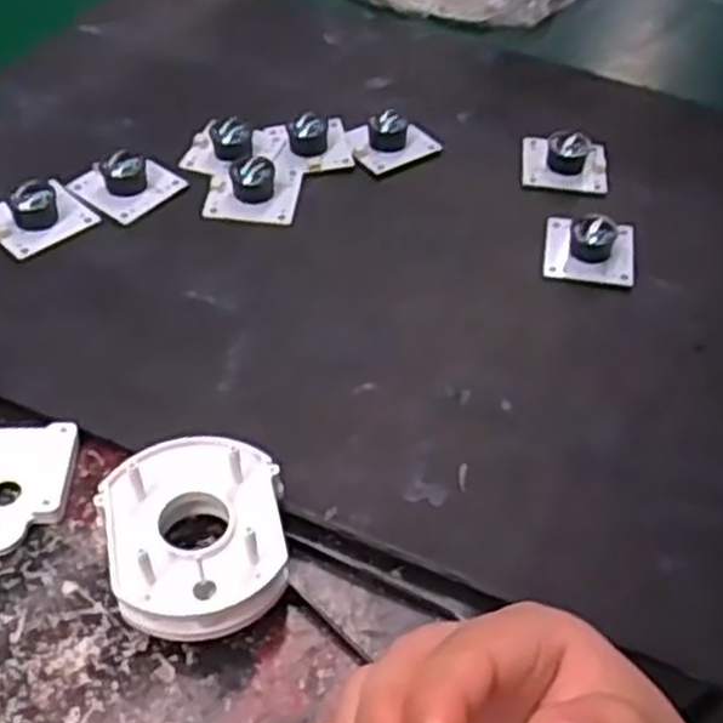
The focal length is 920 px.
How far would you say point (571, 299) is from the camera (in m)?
0.43

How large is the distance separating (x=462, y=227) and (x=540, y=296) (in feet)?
0.19

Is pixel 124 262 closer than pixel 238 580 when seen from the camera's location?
No

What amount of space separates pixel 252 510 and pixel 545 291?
189 mm

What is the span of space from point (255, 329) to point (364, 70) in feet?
0.73

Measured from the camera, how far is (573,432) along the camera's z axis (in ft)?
1.24

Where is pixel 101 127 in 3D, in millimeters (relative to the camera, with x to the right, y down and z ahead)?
(-140, -125, 507)

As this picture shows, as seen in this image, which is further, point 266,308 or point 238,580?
point 266,308

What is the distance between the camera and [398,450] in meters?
0.36

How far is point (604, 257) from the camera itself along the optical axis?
1.454ft

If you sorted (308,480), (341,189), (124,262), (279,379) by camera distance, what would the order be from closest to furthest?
(308,480)
(279,379)
(124,262)
(341,189)

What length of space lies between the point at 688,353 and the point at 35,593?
0.29 meters

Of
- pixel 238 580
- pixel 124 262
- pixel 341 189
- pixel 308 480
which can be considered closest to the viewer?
pixel 238 580

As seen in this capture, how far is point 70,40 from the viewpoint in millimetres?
578

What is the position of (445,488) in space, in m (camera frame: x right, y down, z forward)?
(0.033, 0.049, 0.354)

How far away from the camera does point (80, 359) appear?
39.1 cm

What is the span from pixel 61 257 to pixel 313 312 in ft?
0.40

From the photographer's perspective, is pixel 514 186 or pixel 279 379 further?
pixel 514 186

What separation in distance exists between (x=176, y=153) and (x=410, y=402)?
204 millimetres

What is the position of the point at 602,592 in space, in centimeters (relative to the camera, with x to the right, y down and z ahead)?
(8.8, 8.4, 33.2)

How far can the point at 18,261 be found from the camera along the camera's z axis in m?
0.43

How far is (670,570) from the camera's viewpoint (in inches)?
13.26

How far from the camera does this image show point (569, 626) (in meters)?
0.25
